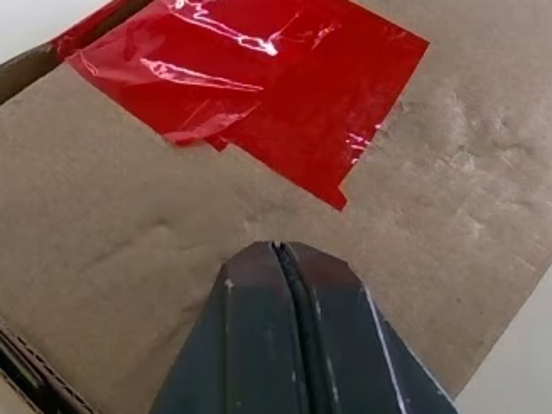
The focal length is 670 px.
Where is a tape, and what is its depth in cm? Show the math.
Pixel: (250, 65)
Opposite edges: (141, 10), (376, 131)
Apparent size = sqrt((376 - 141)**2 + (131 - 10)**2) = 264 px
Real size ~ 5.2 cm
Depth = focal length * real size / apparent size = 670 * 5.2 / 264 = 13.2 cm
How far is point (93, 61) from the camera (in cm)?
12.2
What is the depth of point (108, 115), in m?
0.12
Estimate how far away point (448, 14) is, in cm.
14.0
